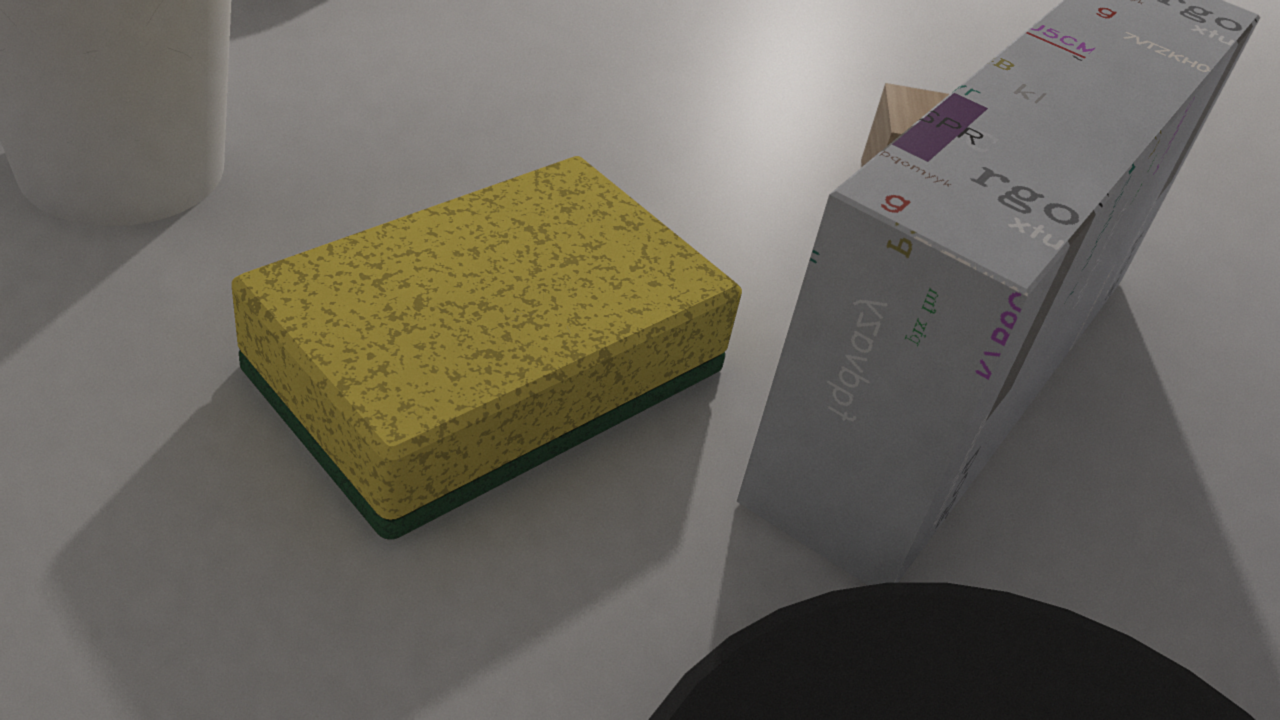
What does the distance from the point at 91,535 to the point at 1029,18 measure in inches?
16.33

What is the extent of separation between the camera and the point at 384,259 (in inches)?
11.69

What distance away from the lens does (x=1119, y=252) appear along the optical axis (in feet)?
1.075

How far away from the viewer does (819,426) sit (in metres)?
0.266

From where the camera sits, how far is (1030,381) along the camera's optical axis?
30.4cm

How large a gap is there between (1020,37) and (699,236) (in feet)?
0.372

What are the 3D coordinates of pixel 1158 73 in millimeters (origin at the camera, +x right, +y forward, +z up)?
(121, 289, 67)

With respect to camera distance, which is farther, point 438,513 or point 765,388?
point 765,388

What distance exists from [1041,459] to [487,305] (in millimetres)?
149

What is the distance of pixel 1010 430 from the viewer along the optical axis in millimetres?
326

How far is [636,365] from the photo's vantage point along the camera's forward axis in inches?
11.65

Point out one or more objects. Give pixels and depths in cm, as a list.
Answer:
- box [976, 269]: 22.3 cm

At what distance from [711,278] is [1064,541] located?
0.108 metres

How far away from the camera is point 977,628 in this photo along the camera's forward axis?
254mm

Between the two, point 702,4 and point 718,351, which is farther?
point 702,4

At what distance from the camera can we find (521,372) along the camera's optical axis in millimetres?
275

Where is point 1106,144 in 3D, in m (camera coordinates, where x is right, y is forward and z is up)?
(0.099, 0.261, 0.046)

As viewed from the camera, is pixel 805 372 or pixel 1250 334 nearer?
pixel 805 372
